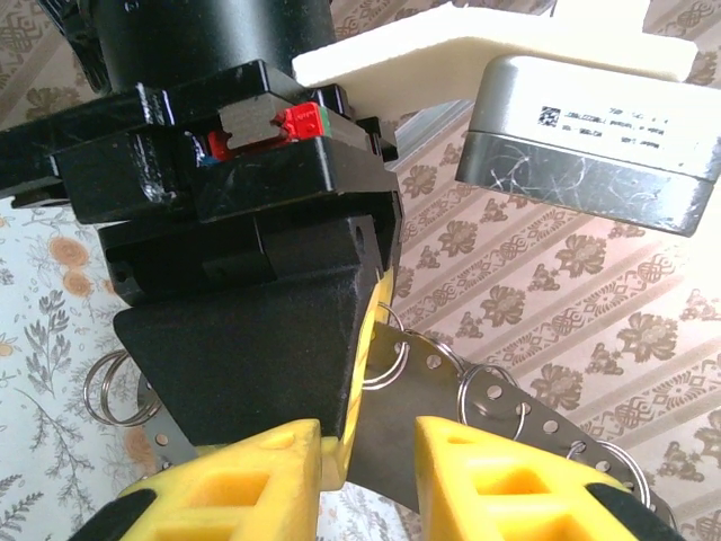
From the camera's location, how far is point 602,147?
72 mm

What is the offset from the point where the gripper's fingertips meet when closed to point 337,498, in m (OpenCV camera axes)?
(-0.035, 0.258, 0.470)

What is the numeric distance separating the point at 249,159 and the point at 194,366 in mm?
52

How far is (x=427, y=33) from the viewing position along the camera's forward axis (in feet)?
0.245

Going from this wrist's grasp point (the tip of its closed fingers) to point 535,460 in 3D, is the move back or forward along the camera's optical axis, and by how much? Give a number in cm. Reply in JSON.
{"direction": "back", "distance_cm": 2.3}

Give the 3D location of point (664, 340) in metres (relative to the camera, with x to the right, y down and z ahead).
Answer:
(0.394, 0.093, 0.570)

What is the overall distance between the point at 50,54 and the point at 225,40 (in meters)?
0.568

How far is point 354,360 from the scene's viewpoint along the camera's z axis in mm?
92

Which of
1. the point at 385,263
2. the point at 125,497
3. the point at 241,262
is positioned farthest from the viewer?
the point at 385,263

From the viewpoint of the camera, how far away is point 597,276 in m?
0.630

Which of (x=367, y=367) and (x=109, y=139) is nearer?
(x=109, y=139)

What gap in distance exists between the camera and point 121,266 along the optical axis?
102 mm

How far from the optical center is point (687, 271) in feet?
1.887

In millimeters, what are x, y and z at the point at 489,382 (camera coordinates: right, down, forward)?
(35, 31, 121)

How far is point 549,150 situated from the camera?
0.074 metres

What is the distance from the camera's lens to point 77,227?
1.597 ft

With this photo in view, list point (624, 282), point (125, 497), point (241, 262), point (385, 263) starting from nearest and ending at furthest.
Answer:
point (125, 497) → point (241, 262) → point (385, 263) → point (624, 282)

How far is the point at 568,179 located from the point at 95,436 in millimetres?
423

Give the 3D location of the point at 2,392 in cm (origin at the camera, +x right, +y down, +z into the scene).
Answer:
(-27.6, 9.4, 33.2)

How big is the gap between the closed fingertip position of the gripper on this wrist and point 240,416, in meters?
0.029

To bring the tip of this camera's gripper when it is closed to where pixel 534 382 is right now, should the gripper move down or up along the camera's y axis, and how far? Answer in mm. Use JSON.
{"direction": "down", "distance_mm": 128}

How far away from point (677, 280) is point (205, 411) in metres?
0.660

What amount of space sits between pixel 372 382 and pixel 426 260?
2.189 feet

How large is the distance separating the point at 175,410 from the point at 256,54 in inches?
3.15

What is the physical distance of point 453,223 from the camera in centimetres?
76.8

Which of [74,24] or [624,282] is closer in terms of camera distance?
[74,24]
